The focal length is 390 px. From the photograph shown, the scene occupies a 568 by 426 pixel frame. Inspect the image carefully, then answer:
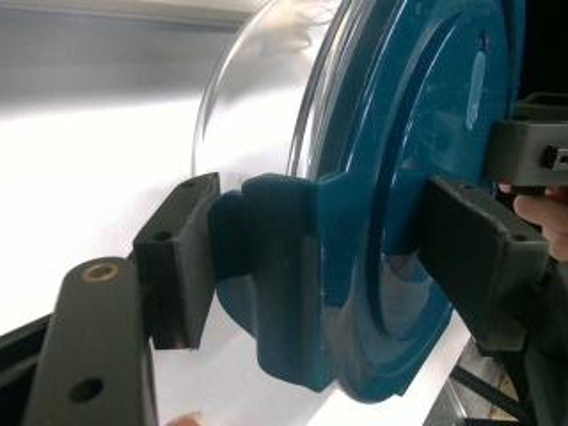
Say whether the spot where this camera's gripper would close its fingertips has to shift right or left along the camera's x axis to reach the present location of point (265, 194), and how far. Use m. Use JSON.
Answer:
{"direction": "left", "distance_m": 0.018}

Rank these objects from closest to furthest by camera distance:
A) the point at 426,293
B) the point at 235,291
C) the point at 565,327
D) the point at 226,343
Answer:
the point at 565,327 < the point at 235,291 < the point at 426,293 < the point at 226,343

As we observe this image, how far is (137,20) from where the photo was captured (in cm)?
20.4

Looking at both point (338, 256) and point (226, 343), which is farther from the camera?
point (226, 343)

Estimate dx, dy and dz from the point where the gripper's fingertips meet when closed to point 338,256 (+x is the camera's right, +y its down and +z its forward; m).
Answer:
(-0.003, 0.003, -0.028)

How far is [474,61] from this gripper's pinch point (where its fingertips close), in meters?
0.07

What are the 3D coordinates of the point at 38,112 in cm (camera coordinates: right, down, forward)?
(-10.0, -4.1, 15.9)

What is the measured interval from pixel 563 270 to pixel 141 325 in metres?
0.07

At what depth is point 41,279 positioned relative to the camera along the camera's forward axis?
0.14 m

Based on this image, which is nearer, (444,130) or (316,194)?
(316,194)

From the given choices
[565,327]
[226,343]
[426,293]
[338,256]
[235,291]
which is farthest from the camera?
[226,343]

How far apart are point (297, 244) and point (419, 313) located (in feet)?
0.27

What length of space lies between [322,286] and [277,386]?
0.13 m

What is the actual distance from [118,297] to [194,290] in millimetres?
18

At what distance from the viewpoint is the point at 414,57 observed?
0.09 m

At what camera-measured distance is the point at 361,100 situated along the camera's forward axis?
0.08 meters

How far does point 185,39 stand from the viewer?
223 mm

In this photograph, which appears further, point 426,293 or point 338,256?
point 426,293

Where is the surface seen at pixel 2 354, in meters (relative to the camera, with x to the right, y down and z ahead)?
(-0.046, 0.023, 0.064)

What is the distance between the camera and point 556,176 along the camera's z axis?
0.14 meters

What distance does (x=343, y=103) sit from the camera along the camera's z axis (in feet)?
0.27

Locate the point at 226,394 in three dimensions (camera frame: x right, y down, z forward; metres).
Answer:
(-0.026, 0.082, 0.173)

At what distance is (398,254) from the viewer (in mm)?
105

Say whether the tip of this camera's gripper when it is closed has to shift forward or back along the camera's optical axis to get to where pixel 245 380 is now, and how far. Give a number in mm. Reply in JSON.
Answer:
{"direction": "forward", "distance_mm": 70}

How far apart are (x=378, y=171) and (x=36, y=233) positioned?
0.13 m

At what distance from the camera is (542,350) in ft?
0.23

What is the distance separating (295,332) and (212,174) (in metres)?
0.05
